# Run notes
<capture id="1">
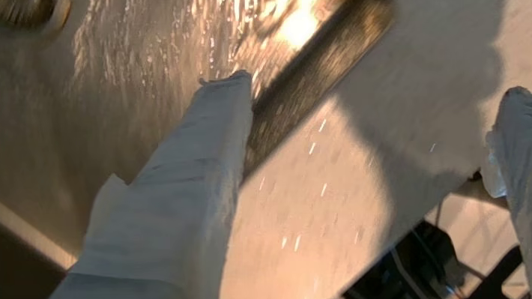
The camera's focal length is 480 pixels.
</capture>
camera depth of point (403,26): 27.4 cm
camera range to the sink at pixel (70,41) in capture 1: 52.1 cm
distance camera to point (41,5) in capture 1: 51.7 cm
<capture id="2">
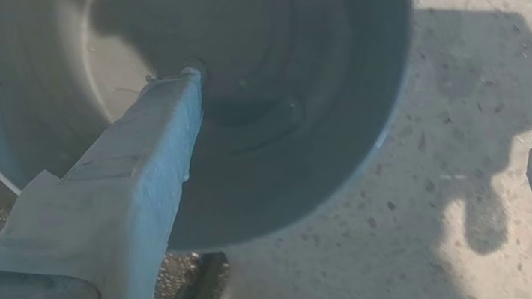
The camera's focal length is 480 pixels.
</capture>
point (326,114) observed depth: 17.0 cm
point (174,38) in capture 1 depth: 49.4 cm
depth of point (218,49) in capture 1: 48.6 cm
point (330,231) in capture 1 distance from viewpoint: 32.7 cm
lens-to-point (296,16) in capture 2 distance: 16.9 cm
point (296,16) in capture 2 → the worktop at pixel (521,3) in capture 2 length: 8.0 cm
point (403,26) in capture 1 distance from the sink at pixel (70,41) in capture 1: 37.7 cm
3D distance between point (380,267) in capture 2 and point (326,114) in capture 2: 6.7 cm
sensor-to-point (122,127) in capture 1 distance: 54.1 cm
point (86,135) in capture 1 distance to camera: 55.3 cm
